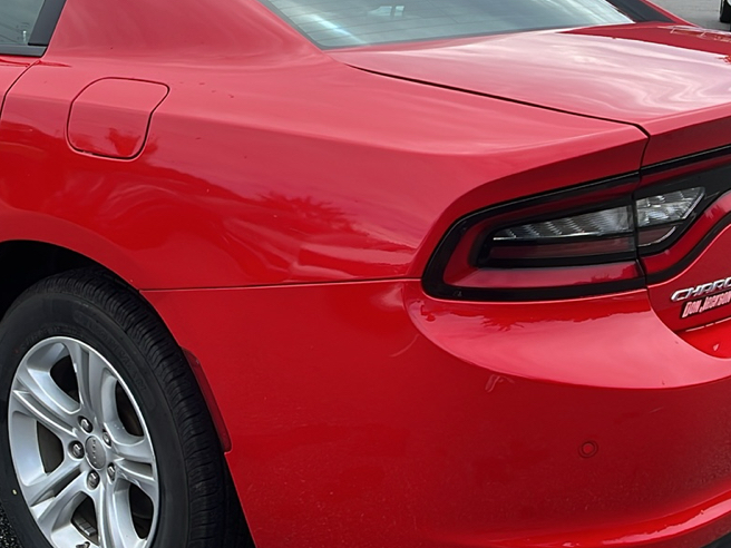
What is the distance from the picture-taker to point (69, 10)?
2.26m

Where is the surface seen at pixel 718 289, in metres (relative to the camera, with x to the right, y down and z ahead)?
(0.56, 0.02, 1.89)

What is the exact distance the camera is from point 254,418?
1.86m

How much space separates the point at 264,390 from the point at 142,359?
285 millimetres

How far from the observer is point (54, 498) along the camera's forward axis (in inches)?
92.8

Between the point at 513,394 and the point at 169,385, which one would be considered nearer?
the point at 513,394

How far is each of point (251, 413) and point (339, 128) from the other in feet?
1.61

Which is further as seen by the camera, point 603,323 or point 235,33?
point 235,33

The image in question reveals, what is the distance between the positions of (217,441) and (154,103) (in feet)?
2.02

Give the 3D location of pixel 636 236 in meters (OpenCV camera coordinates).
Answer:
(0.41, -0.06, 1.77)

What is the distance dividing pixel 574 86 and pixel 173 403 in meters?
0.87

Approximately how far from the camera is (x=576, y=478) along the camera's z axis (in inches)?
67.5

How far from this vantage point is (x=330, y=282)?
67.4 inches

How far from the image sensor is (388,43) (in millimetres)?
2201

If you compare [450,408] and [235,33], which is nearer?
[450,408]

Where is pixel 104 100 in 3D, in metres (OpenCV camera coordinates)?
(-0.48, -0.32, 2.04)

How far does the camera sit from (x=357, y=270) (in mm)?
1685

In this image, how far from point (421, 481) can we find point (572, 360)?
29 centimetres

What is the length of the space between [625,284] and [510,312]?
0.20m

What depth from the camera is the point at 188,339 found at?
1894mm

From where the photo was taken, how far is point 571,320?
1713mm
